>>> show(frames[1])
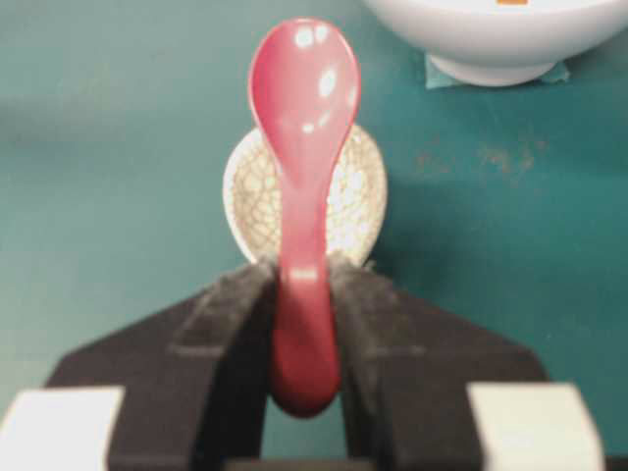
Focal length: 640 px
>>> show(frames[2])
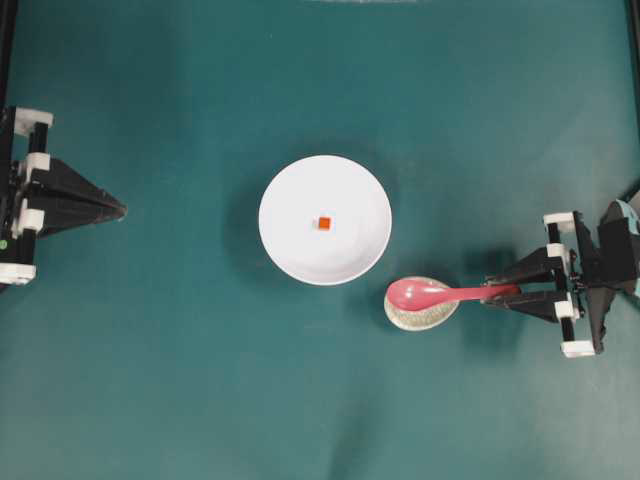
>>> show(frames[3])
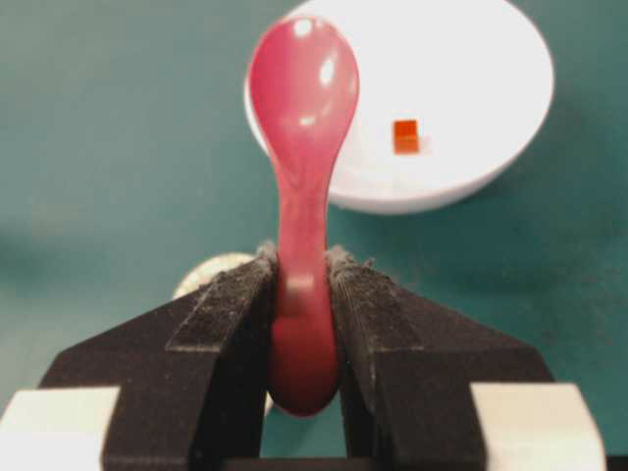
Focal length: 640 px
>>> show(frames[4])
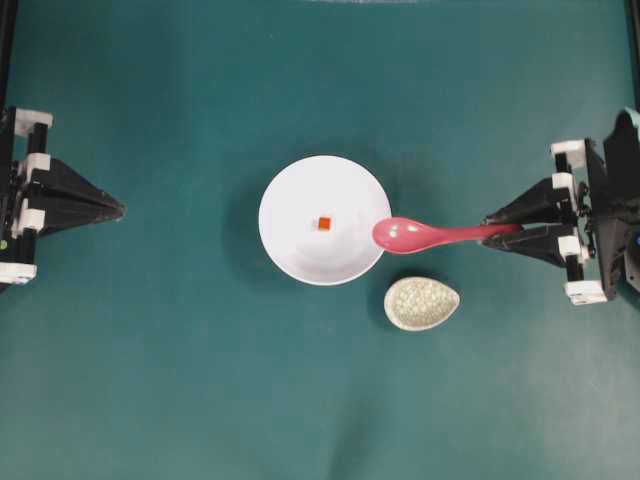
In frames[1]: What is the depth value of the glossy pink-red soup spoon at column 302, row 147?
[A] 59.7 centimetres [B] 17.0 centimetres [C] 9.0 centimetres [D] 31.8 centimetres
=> [B] 17.0 centimetres
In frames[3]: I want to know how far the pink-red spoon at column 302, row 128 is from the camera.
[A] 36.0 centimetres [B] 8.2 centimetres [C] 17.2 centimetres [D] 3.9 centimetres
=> [C] 17.2 centimetres
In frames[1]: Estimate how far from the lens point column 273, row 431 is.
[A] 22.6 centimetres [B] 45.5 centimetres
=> [A] 22.6 centimetres
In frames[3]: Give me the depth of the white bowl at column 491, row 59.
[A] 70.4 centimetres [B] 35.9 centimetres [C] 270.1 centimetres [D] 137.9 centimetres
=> [B] 35.9 centimetres
